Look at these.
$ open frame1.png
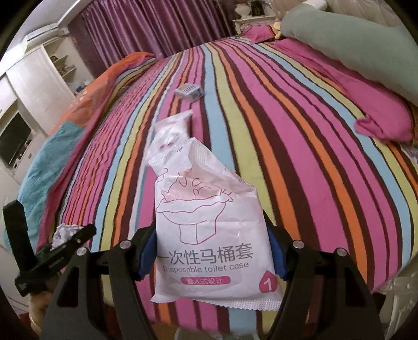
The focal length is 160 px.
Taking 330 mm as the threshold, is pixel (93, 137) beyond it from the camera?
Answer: Yes.
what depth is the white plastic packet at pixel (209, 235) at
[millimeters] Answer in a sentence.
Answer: Along the camera's viewing axis, the white plastic packet at pixel (209, 235) is 85 mm out.
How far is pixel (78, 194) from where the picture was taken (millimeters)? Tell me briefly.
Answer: The camera depth at pixel (78, 194) is 349 mm.
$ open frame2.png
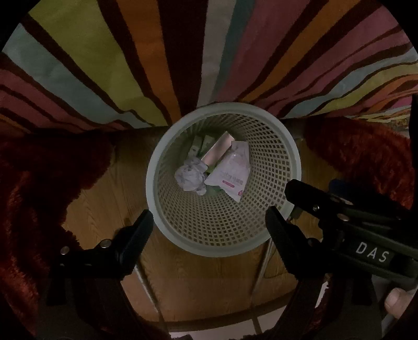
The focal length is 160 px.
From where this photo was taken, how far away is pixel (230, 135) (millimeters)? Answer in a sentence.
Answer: The estimated depth of pixel (230, 135) from the camera is 323 mm.
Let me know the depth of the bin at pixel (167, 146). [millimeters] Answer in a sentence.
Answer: The bin at pixel (167, 146) lies at roughly 190 mm from the camera.
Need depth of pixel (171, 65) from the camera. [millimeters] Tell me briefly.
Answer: Looking through the camera, pixel (171, 65) is about 88 mm away.
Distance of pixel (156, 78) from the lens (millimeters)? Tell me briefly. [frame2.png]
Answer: The distance between the lens and pixel (156, 78) is 99 mm.
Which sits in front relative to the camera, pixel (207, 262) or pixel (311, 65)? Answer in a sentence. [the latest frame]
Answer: Between pixel (207, 262) and pixel (311, 65), the one closer to the camera is pixel (311, 65).
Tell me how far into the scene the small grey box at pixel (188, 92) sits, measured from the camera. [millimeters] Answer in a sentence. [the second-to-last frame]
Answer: The small grey box at pixel (188, 92) appears at a camera distance of 369 mm.
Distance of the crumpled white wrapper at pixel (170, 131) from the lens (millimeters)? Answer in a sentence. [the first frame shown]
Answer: From where the picture was taken, the crumpled white wrapper at pixel (170, 131) is about 272 mm away.
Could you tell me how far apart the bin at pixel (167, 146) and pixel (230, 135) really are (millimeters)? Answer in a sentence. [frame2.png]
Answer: Between the bin at pixel (167, 146) and pixel (230, 135), the distance is 169 mm.
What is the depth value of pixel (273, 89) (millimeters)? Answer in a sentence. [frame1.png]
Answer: From where the picture was taken, pixel (273, 89) is about 319 mm away.
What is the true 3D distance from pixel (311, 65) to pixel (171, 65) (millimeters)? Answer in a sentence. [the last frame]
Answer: Measured point to point, pixel (311, 65) and pixel (171, 65) are 108 mm apart.
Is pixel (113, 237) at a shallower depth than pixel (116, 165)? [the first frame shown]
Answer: Yes.
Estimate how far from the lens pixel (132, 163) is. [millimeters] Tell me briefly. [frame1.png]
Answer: The distance from the camera to pixel (132, 163) is 322 mm.
